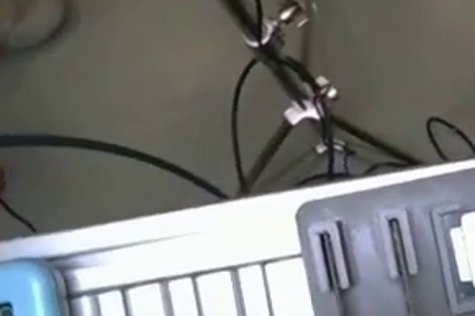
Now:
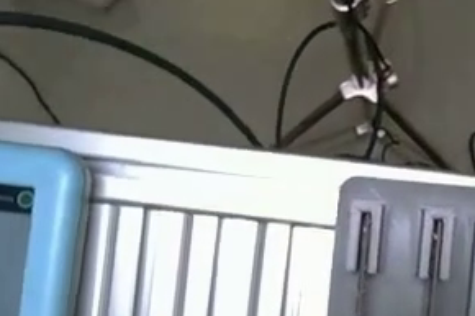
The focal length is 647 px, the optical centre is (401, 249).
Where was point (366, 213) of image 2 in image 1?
[323, 234]
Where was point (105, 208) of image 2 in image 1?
[84, 300]
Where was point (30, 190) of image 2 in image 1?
[7, 305]
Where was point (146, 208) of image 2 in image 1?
[122, 289]
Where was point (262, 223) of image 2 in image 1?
[234, 270]
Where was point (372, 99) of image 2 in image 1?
[318, 117]
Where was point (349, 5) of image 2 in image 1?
[259, 41]
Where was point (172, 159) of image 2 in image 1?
[132, 236]
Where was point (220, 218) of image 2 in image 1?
[193, 278]
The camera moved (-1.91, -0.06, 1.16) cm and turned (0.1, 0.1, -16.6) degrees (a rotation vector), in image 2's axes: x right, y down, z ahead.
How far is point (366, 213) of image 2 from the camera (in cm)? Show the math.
Same point in image 1: (323, 234)
Lens distortion: small
Without the rotation = (323, 234) rotated by (-0.1, -0.1, 16.6) degrees = (329, 213)
Disparity in x = 329 - 366 = -37 px
Pixels from centre = 329 - 401 = -72 px
Depth = (focal length * move right - pixels from centre * move ahead) / disparity = (647 * (-1.91) - (-72) * 1.16) / (-37) = (-1235.77 - (-83.52)) / (-37) = -1152.25 / (-37) = 31.1 cm
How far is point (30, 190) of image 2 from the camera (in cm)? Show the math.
Same point in image 1: (7, 305)
Lens distortion: too large to triangulate
Estimated depth ≈ 31.4 cm
